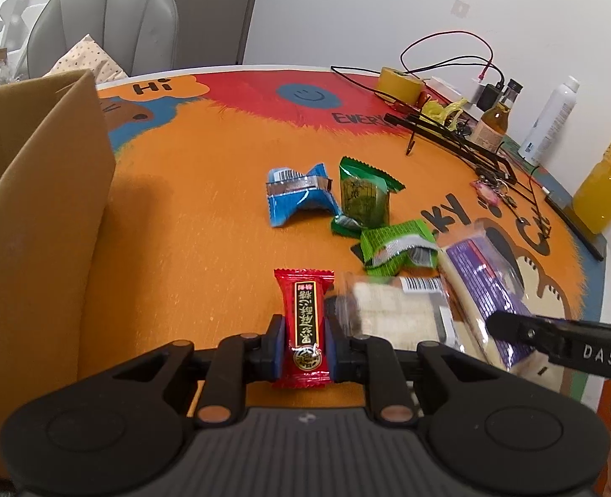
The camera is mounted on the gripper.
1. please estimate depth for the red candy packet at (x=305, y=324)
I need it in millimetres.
approximately 147mm
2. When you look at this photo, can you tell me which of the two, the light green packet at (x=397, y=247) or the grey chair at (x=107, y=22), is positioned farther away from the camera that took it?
the grey chair
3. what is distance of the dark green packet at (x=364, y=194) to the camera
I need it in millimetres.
approximately 227mm
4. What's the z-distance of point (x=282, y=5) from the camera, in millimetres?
approximately 1280mm
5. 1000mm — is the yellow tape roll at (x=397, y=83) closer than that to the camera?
yes
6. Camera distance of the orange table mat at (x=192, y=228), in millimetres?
approximately 211mm
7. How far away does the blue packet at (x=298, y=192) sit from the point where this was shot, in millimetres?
approximately 226mm
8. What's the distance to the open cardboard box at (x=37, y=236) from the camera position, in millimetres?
approximately 91mm
